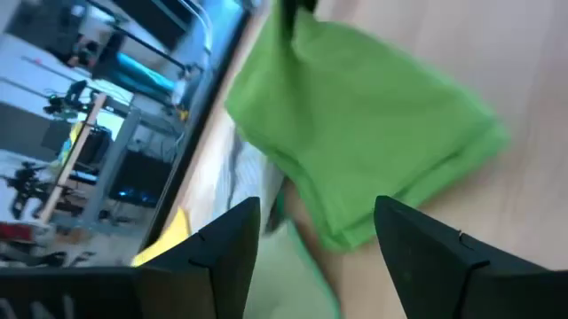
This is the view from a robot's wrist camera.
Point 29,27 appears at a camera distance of two hundred sixty-seven centimetres.
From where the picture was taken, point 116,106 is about two hundred eighty-three centimetres away.
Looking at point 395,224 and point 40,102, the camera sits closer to point 395,224.
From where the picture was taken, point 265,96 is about twenty-five centimetres away.
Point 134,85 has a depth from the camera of three hundred eight centimetres.
